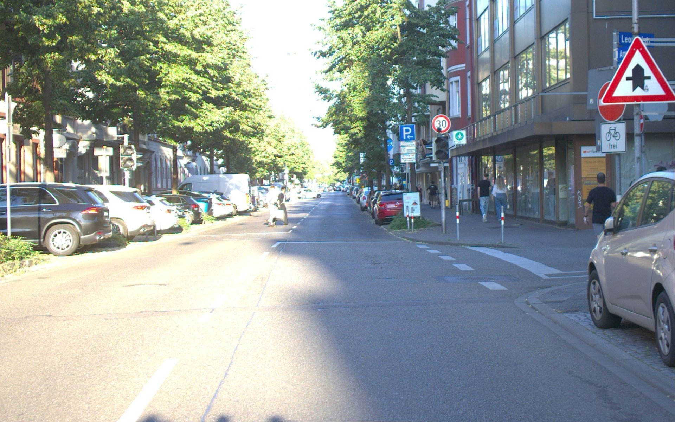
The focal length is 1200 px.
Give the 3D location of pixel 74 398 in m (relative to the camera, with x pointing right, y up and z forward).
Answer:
(-1.87, -1.37, 8.63)

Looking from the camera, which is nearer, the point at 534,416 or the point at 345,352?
the point at 534,416

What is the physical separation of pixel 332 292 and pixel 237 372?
7.11 meters

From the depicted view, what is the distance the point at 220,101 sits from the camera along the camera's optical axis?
52743 millimetres

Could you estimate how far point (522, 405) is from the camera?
8361 millimetres

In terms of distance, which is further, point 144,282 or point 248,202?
point 248,202

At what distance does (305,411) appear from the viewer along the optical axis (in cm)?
816

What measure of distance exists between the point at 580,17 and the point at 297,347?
26.5m

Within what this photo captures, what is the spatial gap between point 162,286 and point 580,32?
21725 mm

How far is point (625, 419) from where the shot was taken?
7858 mm

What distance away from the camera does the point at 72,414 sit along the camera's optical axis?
26.4 ft

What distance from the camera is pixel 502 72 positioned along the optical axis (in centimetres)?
5271

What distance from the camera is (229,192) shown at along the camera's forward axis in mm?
64326

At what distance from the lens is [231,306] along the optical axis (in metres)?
15.2

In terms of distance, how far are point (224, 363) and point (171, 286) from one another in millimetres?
8142

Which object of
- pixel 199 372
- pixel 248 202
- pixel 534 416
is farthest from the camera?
pixel 248 202

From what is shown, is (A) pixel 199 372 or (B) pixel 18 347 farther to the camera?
(B) pixel 18 347

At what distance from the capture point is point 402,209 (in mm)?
51786

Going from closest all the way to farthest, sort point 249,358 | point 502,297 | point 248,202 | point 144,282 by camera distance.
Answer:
1. point 249,358
2. point 502,297
3. point 144,282
4. point 248,202

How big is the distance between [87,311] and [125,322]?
1.47m

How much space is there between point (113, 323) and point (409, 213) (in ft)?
110

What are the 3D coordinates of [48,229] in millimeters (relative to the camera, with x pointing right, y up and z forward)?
(-6942, -546, 29192)

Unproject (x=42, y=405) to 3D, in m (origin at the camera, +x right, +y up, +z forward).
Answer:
(-2.08, -1.40, 8.55)
